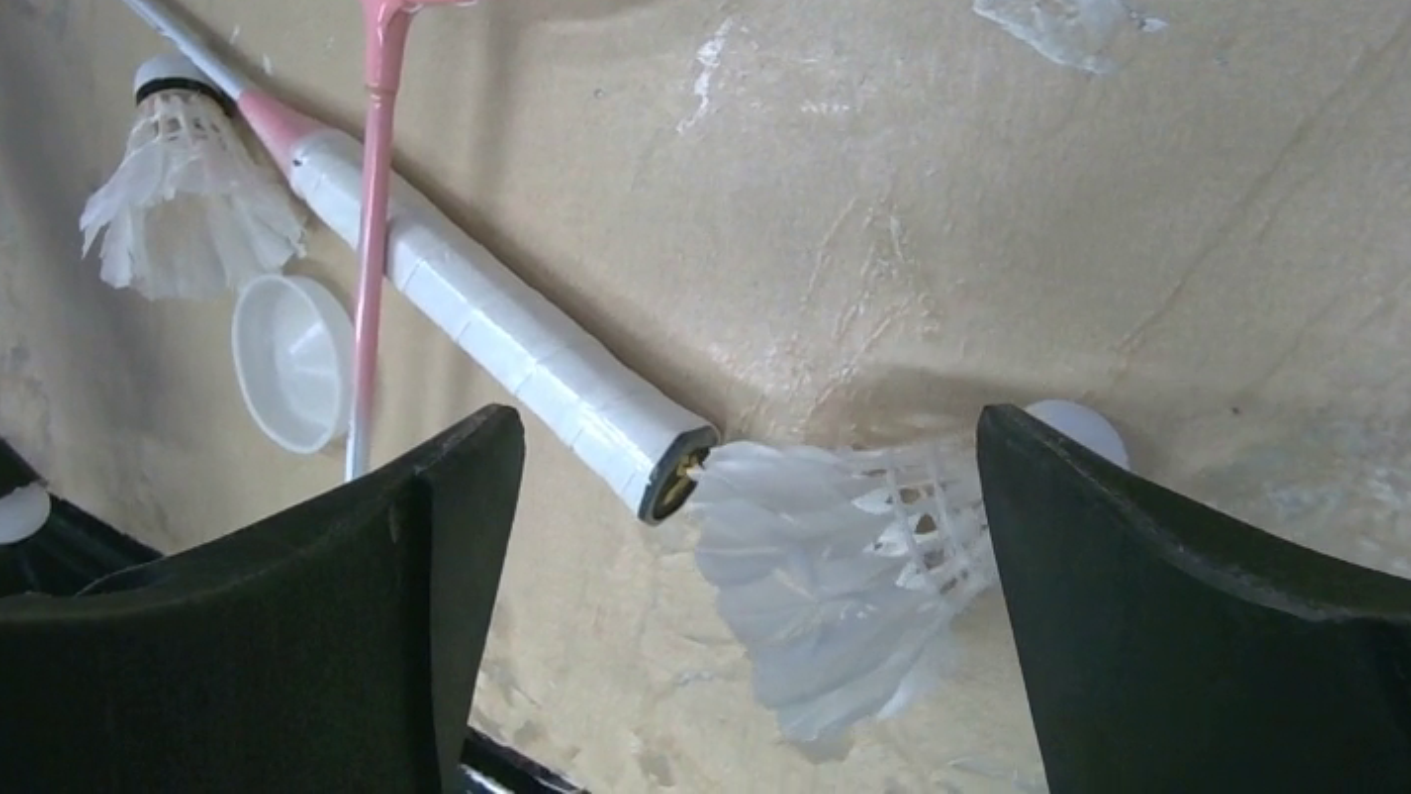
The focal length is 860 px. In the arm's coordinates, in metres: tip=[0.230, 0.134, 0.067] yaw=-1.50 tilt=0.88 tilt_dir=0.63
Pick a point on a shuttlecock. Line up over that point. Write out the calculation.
Shuttlecock: at (179, 185)
Where the gripper would land: (890, 358)
Offset right in the picture ≈ -0.214 m
Offset up in the picture ≈ 0.039 m
Picture right, in the arm's axes = (cos(yaw), sin(yaw)) = (cos(-1.50), sin(-1.50)) = (0.071, -0.997)
Picture up, in the arm's axes = (-sin(yaw), cos(yaw)) = (0.997, 0.071)
Move = offset right × picture right + offset up × picture up = -0.214 × (0.071, -0.997) + 0.039 × (0.997, 0.071) = (0.024, 0.216) m
Target = tip + move = (0.230, 0.134) + (0.024, 0.216) = (0.254, 0.350) m
Distance to move = √(0.024² + 0.216²) = 0.217 m
Lined up to begin with (within 0.02 m)? 0.217 ≥ 0.02, so no
